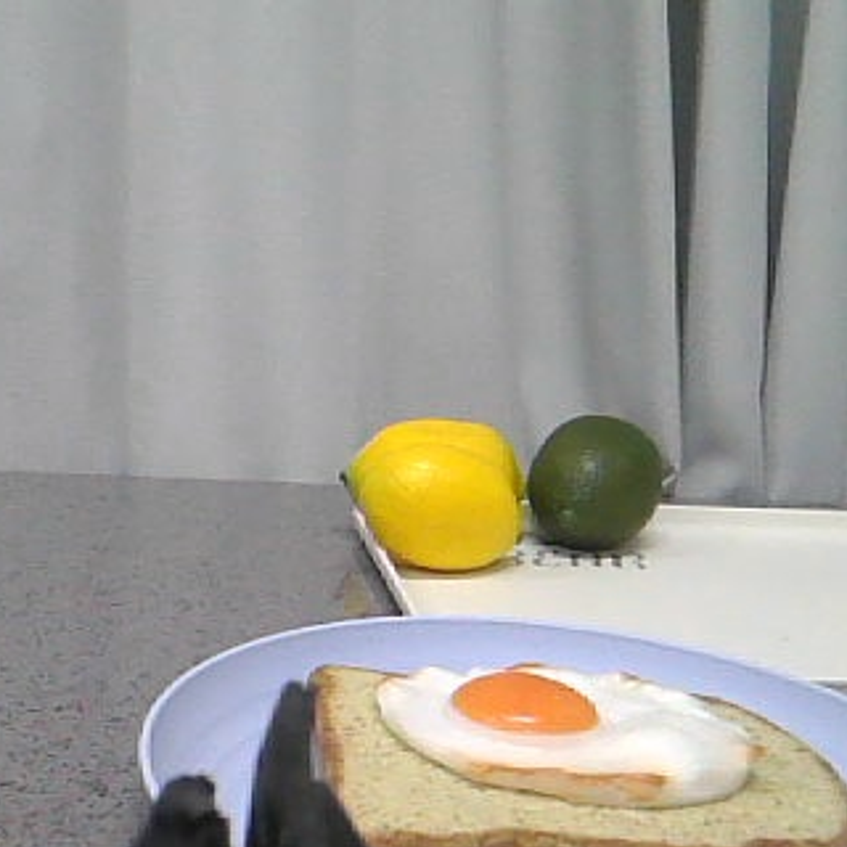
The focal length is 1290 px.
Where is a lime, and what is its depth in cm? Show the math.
Location: (596, 469)
Opposite edges: (528, 483), (663, 483)
Size in the image = 663 - 528 = 135 px
Real size: about 6.6 cm
Depth = focal length * real size / size in the image = 1290 * 6.6 / 135 = 63.1 cm
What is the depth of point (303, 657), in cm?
42.5
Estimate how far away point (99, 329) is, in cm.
76.9
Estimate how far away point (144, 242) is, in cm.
75.7
